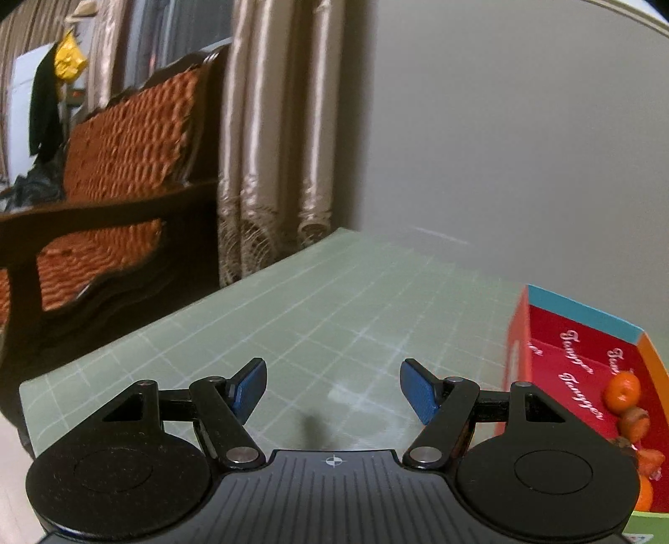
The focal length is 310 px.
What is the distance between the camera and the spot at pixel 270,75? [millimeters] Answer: 404
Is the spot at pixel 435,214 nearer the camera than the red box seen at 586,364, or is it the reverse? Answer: red box seen at 586,364
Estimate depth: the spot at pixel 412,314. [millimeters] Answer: 311
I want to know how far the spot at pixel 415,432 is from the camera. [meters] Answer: 0.181
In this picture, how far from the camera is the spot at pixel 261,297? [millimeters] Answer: 310
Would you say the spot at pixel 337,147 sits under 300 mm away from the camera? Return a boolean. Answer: false
